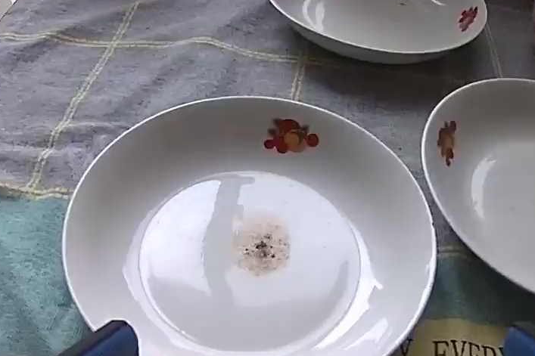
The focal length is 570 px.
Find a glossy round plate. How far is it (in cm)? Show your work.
Location: (262, 243)
Edges: (62, 250), (435, 250)
Span in pixels = 435 - 62 = 373 px
True span ≈ 17.8 cm
Distance from the camera = focal length · true span / span in pixels = 570 · 17.8 / 373 = 27.2 cm
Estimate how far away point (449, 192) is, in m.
0.314
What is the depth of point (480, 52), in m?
0.440
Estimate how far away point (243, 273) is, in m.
0.277
